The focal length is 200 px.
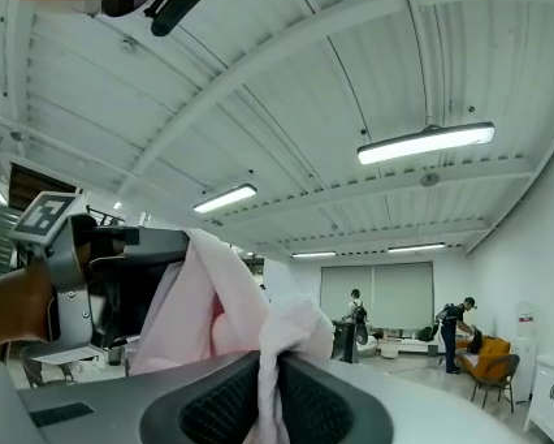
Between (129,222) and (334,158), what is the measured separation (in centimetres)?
364.7

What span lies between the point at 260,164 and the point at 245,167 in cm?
22.0

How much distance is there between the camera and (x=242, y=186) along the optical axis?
243.1 cm

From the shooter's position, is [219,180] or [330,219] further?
[330,219]

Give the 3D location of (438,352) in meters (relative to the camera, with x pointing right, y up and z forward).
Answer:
(4.179, -3.110, 3.498)

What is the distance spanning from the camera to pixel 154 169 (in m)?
2.663

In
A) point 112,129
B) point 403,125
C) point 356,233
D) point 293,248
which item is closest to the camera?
point 403,125

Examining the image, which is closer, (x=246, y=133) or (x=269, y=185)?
(x=246, y=133)

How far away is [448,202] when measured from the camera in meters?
2.671

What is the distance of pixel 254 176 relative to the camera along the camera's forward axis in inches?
108.69

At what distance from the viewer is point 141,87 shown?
147.8 centimetres

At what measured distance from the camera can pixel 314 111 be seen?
173.0 cm

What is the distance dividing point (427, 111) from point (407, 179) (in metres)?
1.105

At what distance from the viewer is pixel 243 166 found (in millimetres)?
2554

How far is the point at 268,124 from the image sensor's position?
1.923 metres

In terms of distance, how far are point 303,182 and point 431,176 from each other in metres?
1.589

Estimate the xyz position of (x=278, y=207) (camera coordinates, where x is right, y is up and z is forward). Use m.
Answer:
(0.032, 0.238, 3.255)
